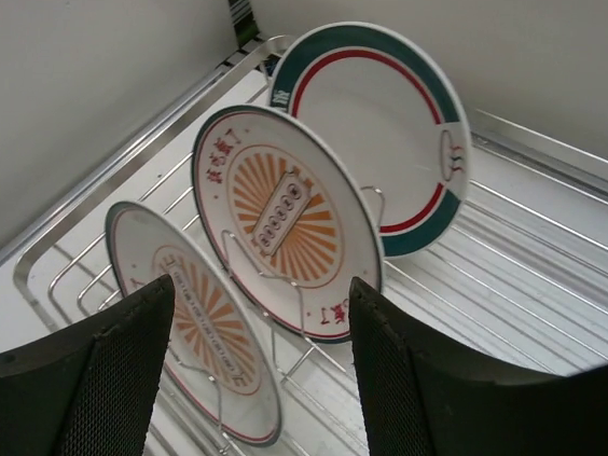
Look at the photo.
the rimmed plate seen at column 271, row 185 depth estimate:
11.5 in.
